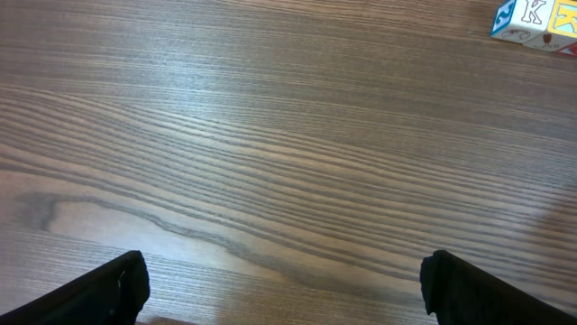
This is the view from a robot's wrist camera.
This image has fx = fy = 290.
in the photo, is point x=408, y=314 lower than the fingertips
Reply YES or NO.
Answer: YES.
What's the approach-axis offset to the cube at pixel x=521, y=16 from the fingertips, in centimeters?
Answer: The cube at pixel x=521, y=16: 20.9 centimeters.
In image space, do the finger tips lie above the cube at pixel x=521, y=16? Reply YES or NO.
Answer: NO.
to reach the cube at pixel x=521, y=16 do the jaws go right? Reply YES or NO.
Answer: YES
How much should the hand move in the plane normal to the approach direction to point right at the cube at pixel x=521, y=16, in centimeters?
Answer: The gripper should go 20.0 centimeters right and 7.5 centimeters up.
